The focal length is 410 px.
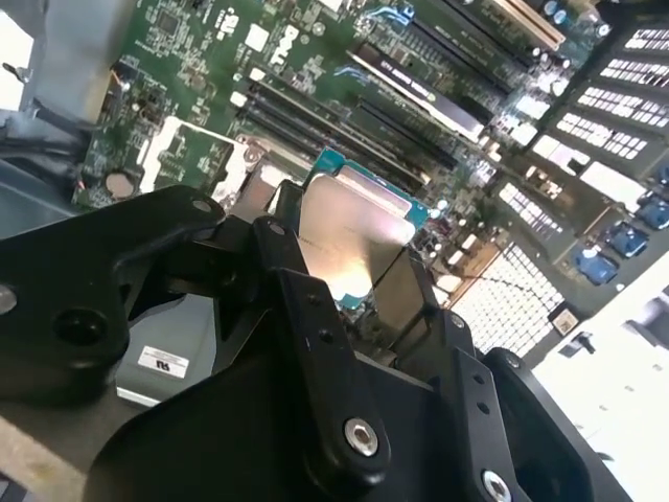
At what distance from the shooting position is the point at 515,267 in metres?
0.300

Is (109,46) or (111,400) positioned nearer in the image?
(111,400)

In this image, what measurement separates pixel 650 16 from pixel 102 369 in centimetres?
35.2

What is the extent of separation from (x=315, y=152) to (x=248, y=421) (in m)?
0.266

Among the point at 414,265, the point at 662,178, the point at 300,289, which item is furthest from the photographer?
the point at 662,178

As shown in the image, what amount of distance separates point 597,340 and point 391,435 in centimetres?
19.5

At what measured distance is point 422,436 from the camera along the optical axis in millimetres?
76

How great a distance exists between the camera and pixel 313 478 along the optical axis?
2.35 inches

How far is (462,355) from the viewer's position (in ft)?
0.315

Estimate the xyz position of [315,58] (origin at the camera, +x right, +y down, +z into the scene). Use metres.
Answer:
(-0.013, -0.132, 0.283)

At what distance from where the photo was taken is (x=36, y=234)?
0.073 meters

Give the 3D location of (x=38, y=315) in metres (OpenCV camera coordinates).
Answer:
(-0.043, 0.010, 0.060)

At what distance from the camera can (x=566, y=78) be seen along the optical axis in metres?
0.294

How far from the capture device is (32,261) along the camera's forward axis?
0.067 meters

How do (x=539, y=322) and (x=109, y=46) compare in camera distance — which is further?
(x=109, y=46)

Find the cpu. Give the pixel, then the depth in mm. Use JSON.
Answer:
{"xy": [350, 235], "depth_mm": 145}

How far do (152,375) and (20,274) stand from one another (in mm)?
215

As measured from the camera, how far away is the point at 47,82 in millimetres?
299
